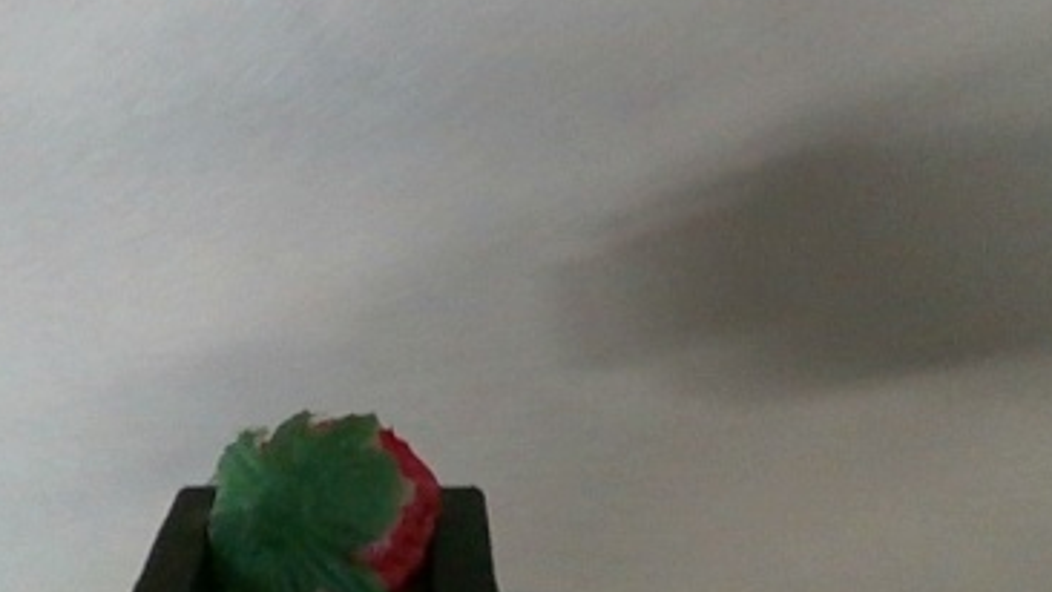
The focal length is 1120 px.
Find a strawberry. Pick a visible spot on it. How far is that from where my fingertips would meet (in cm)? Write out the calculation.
Where the fingertips would meet: pixel (330, 547), depth ≈ 16.4 cm
Strawberry: pixel (329, 504), depth ≈ 14.1 cm
Forward = object depth - fingertip depth = 14.1 - 16.4 = -2.3 cm
Right of the fingertips ≈ 0.1 cm
Down from the fingertips ≈ -1.4 cm
Straight-line distance = √(forward² + right² + down²) = √((-2.3)² + 0.1² + (-1.4)²) = 2.7 cm
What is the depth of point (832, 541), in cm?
19.0
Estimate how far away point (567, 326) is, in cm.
19.9
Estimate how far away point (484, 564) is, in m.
0.135
